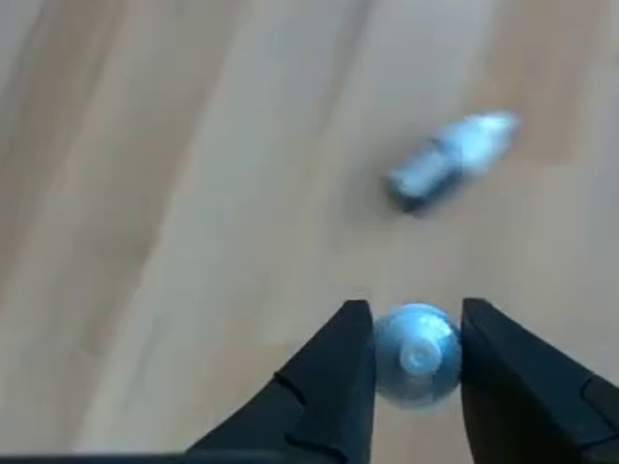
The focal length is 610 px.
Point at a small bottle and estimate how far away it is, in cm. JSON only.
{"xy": [467, 148], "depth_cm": 20.6}
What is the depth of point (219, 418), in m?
0.202
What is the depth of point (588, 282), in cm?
21.1
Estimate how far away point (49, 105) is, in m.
0.222
